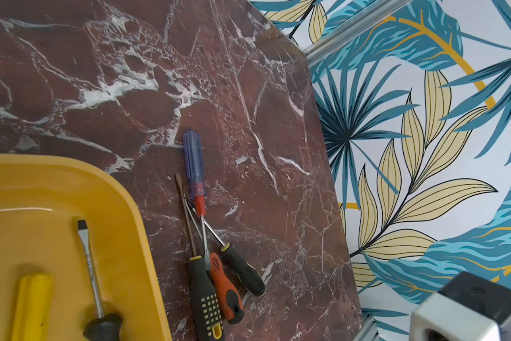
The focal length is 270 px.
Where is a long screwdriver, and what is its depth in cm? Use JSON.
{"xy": [252, 281], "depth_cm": 35.7}
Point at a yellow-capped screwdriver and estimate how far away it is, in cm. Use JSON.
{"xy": [35, 285], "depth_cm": 18.3}
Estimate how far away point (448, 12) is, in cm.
62.9
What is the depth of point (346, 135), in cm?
77.2
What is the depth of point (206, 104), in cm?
39.3
